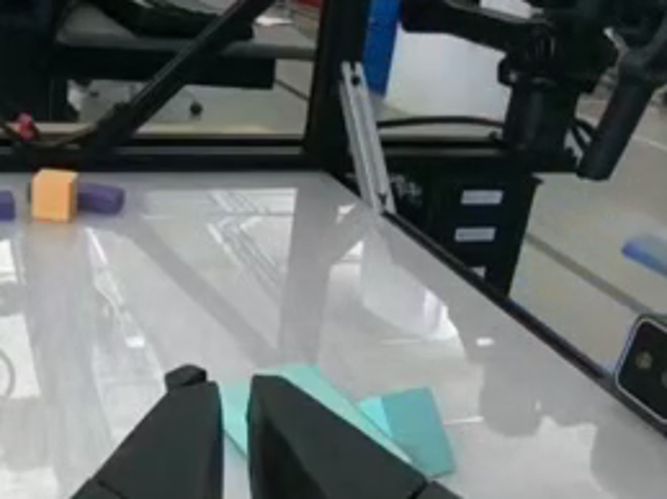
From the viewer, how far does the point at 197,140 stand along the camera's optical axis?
889mm

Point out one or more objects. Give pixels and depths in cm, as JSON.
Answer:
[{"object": "table", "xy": [27, 384], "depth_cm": 46.7}]

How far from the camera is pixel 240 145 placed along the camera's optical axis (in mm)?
904

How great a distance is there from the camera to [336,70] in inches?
32.22

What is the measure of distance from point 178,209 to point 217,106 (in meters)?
0.301

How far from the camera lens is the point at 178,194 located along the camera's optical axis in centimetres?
76.3

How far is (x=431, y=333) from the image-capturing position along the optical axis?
0.595m

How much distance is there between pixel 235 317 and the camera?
1.885ft

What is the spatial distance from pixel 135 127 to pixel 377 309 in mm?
360

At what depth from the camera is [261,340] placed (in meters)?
0.551

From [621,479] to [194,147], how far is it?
0.544 metres

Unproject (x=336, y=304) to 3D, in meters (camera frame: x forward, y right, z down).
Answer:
(0.611, 0.000, 0.040)

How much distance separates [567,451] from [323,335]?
0.164 m

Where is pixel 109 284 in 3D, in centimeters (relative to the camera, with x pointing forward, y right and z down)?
(59.0, -16.3, 2.5)

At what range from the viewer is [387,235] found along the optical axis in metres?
0.744
